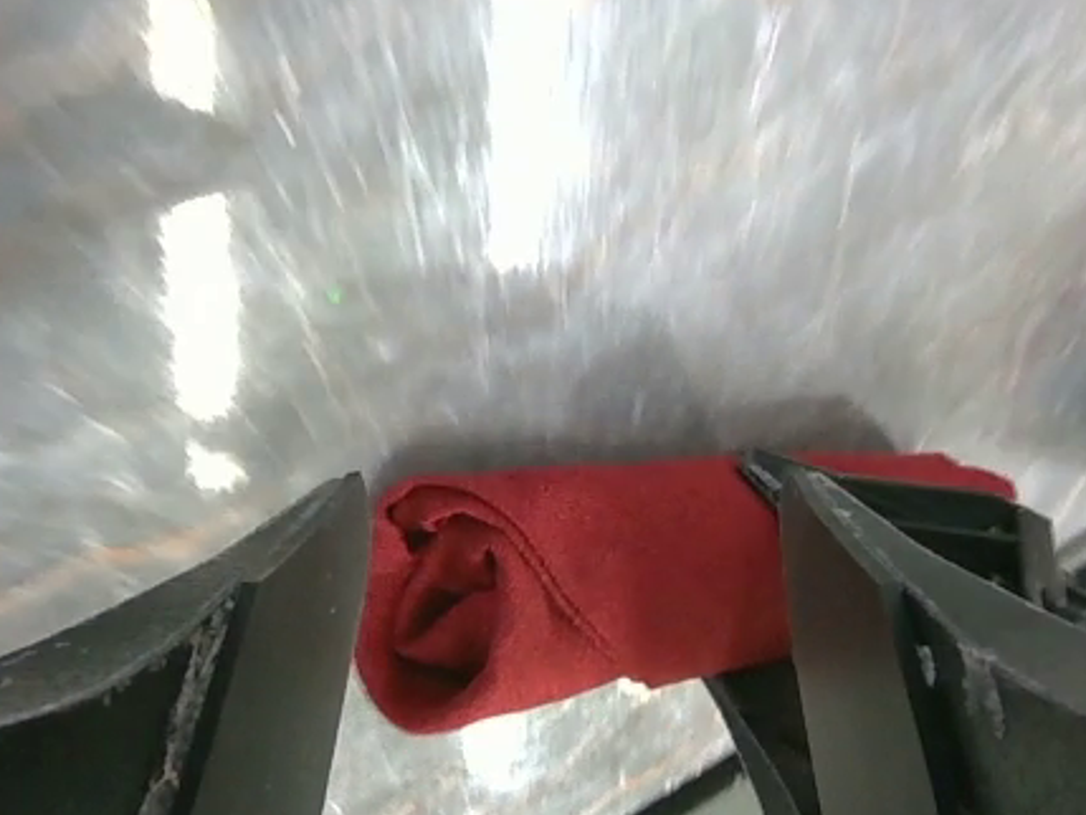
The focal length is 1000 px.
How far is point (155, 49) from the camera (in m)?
0.166
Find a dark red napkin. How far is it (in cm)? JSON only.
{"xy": [522, 585], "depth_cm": 23.5}
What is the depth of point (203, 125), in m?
0.176
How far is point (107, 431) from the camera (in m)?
0.187
